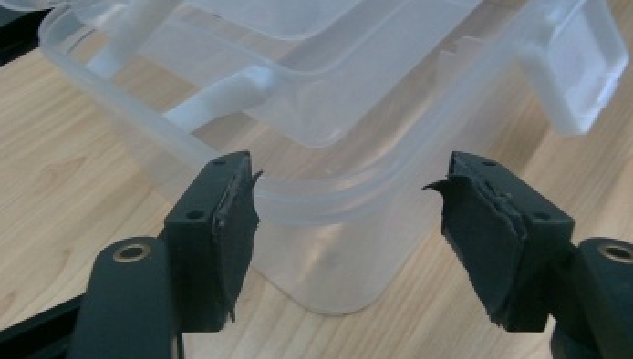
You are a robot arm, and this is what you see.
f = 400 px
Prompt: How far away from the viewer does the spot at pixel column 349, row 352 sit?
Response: Around 17.6 cm.

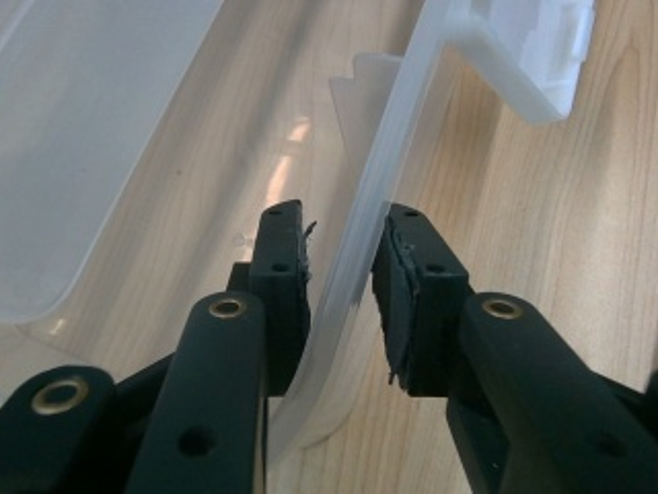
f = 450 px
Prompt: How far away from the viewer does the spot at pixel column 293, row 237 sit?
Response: Around 9.7 cm.

